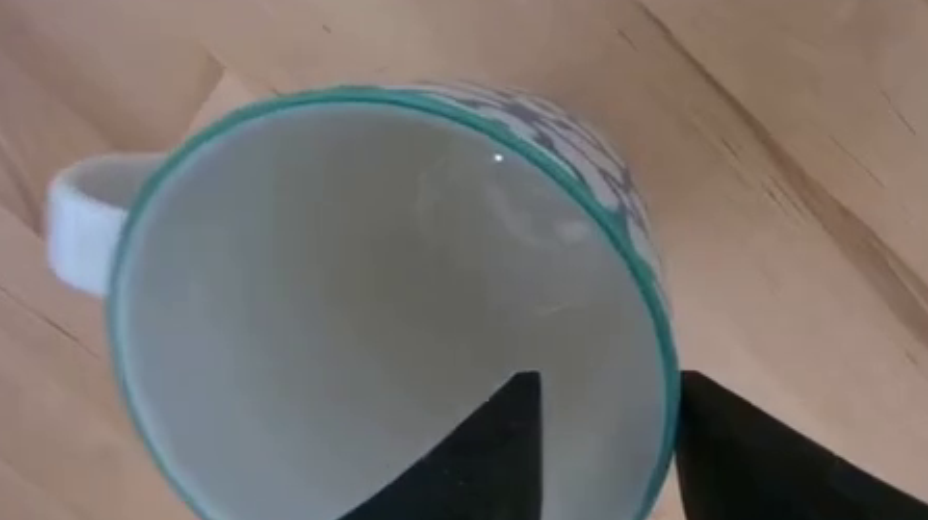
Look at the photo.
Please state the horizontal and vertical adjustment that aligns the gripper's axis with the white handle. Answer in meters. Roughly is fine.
Left: 0.09 m / up: 0.03 m
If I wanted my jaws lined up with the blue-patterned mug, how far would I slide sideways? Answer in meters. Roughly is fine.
Left: 0.06 m
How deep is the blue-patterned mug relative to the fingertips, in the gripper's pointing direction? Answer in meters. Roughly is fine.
0.02 m
